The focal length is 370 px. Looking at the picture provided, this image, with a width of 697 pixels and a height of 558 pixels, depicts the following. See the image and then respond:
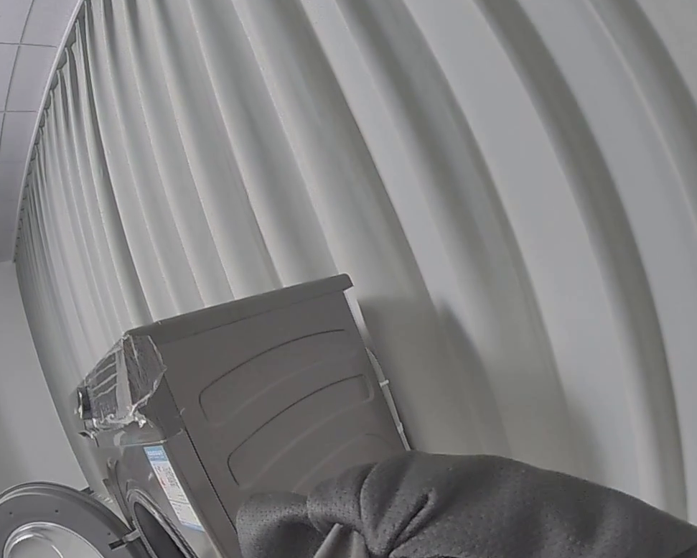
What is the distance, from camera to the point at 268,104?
3.184 ft

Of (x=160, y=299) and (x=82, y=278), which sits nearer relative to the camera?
(x=160, y=299)

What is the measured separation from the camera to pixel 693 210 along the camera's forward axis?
1.418 feet

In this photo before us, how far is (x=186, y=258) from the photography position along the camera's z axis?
129.2 centimetres

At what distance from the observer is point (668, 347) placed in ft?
1.688

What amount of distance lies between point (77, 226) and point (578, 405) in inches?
96.15

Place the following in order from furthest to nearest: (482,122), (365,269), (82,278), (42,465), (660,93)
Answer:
(42,465)
(82,278)
(365,269)
(482,122)
(660,93)

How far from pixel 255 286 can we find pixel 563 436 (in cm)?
85.7

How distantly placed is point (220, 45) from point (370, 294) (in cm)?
86.3

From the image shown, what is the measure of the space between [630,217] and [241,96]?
967mm

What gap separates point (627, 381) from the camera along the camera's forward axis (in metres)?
0.521

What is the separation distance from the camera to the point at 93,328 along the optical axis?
1935mm

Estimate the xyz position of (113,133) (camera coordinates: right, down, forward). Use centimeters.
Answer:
(-104.9, -66.7, 147.8)

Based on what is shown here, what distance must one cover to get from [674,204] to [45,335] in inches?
171.94

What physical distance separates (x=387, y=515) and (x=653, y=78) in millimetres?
704

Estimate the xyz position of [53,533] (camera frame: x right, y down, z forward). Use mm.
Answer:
(-664, 533, 573)

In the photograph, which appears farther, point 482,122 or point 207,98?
point 207,98

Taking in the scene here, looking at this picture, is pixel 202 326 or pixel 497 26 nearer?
pixel 202 326

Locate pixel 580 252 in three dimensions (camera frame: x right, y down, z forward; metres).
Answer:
(0.384, -0.052, 0.556)

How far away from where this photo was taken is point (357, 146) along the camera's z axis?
32.80 inches

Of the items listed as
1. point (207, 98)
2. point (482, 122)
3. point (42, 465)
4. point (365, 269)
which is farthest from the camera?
point (42, 465)

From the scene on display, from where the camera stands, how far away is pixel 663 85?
1.446ft

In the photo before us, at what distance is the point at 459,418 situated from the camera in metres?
0.767
